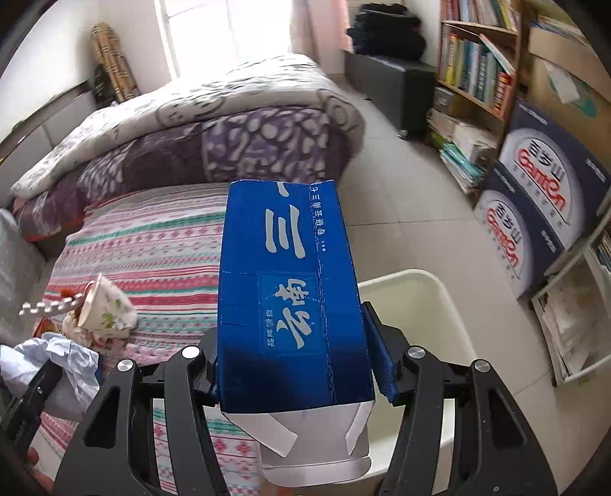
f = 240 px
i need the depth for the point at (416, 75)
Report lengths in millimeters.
Roughly 741 mm.
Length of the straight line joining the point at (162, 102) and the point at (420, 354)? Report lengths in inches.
My estimate is 31.2 in.
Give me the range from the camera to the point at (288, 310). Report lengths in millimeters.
Depth: 87 mm.
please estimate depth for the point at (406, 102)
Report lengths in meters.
Roughly 0.866 m.
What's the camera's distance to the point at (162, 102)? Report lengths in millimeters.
The point at (162, 102) sits about 501 mm away.
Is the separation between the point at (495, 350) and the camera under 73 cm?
Yes.
